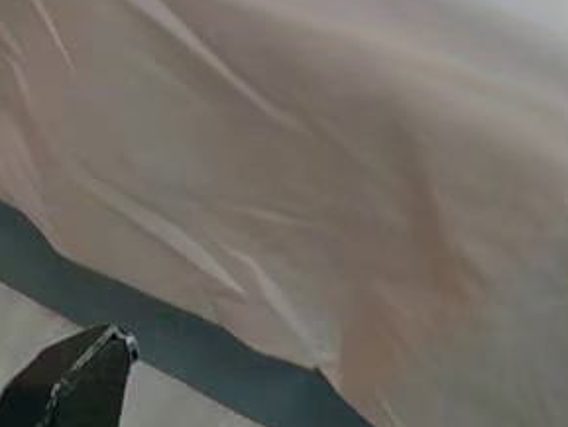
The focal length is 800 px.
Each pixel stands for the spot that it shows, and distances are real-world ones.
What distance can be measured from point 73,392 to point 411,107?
0.201 meters

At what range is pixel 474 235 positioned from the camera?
0.289 m

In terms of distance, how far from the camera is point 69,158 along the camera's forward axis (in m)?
0.390

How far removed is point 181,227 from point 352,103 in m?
0.133

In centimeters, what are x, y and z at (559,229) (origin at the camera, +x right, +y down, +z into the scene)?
(9.3, 0.5, 26.7)

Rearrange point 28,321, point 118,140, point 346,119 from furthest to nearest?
point 28,321 → point 118,140 → point 346,119

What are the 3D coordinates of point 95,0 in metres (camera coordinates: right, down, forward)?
(-0.071, -0.079, 0.308)

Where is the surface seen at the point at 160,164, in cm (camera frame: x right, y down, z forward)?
(-5.4, -2.1, 35.7)

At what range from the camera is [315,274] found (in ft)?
1.164

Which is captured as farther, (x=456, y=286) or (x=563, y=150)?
(x=456, y=286)

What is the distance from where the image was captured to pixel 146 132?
0.346 m

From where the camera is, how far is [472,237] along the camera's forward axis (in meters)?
0.290

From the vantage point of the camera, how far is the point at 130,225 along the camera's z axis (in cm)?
40.4

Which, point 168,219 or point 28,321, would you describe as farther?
point 28,321

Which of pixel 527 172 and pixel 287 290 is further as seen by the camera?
pixel 287 290

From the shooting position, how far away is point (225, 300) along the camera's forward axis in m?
0.404

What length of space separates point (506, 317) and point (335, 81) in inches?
4.54

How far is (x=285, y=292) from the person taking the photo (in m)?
0.374

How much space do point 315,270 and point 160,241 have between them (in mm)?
89

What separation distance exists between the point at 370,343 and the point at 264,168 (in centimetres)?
10.6

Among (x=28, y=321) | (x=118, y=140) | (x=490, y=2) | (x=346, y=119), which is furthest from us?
(x=28, y=321)

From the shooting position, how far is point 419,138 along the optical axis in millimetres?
274

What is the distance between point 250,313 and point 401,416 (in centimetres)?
9.6
